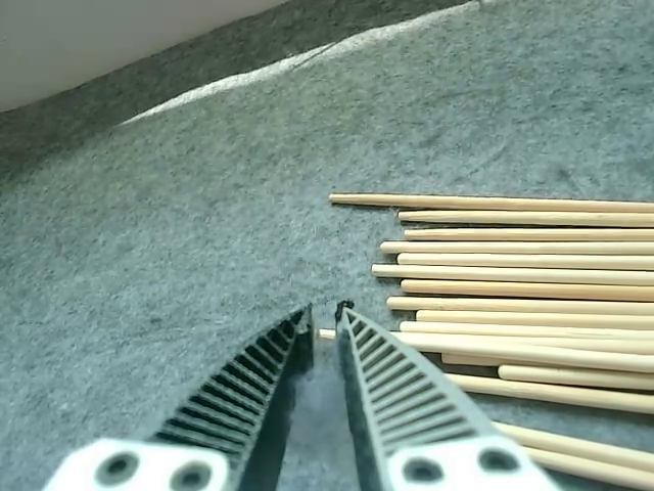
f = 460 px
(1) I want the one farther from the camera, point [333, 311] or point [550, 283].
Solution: Point [333, 311]
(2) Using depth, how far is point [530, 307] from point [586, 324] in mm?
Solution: 19 millimetres
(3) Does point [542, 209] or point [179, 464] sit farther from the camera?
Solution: Point [542, 209]
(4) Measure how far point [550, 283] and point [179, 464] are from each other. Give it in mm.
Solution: 157 millimetres
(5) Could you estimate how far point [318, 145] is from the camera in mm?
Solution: 278 millimetres
